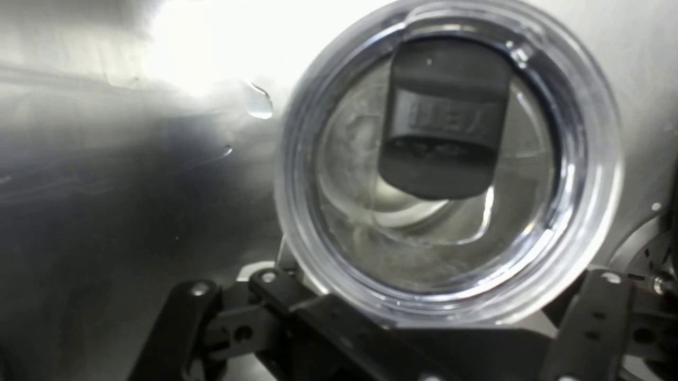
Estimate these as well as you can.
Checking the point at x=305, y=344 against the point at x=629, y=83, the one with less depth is the point at x=305, y=344.
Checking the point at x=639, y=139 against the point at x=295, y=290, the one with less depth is the point at x=295, y=290.
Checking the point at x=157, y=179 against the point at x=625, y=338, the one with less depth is the point at x=625, y=338.
